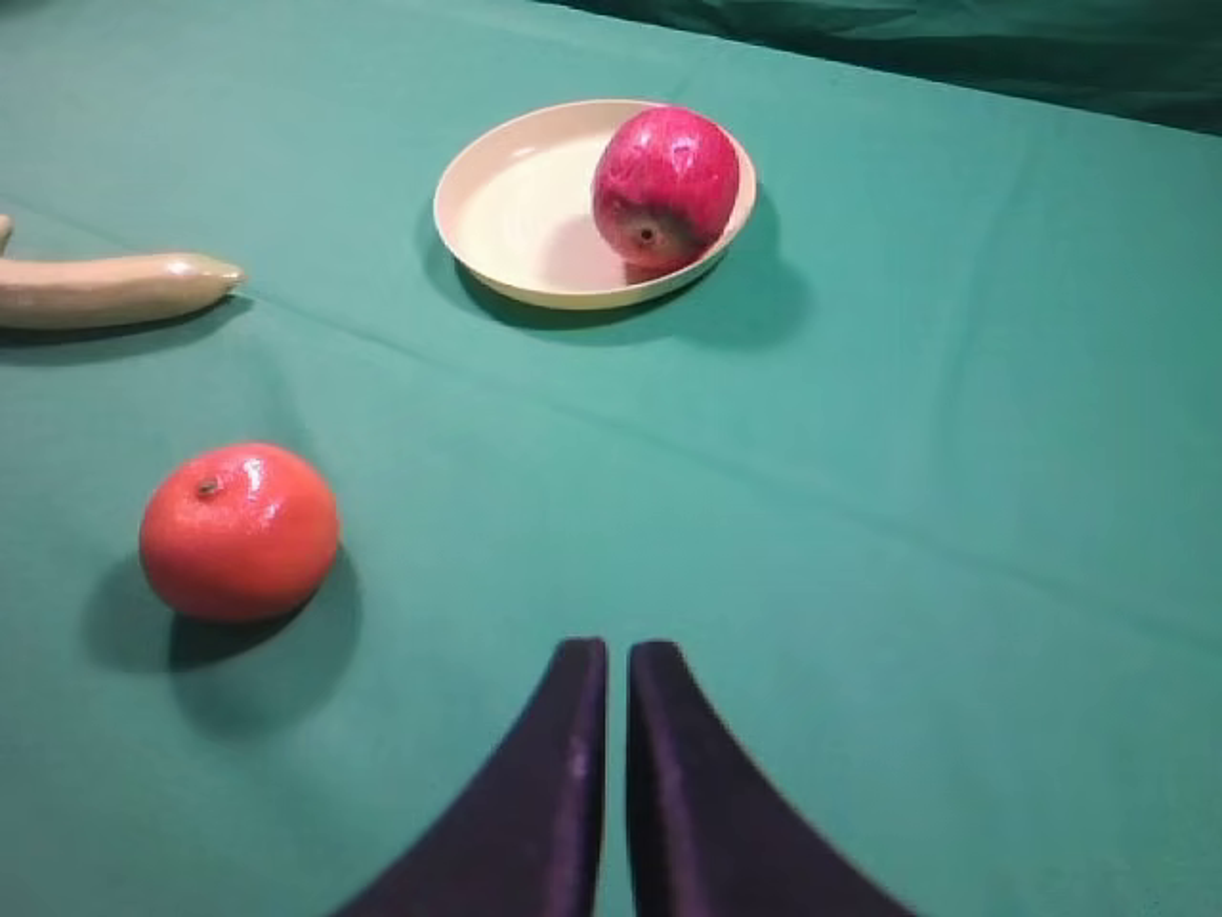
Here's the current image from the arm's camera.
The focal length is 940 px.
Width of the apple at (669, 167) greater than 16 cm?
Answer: no
